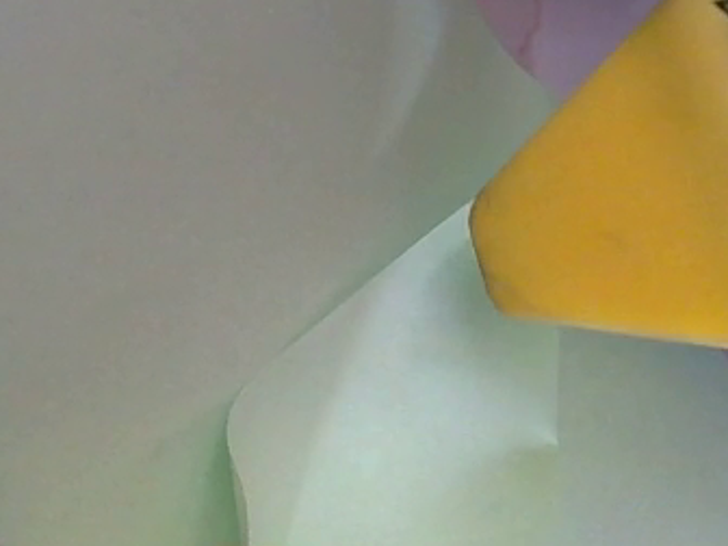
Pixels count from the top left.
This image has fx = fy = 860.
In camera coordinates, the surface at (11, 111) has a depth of 94mm.
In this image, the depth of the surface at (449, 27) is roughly 131mm.
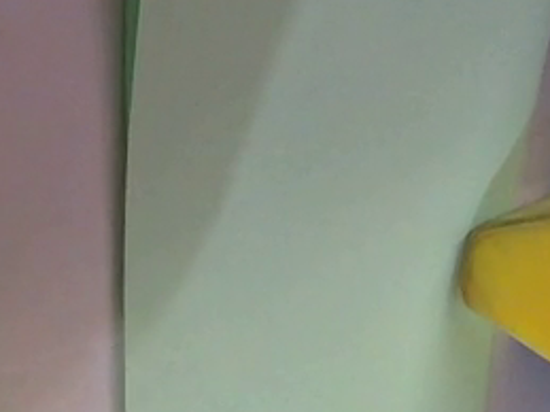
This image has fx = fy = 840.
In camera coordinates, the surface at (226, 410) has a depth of 117mm.
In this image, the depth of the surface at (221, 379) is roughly 115mm.
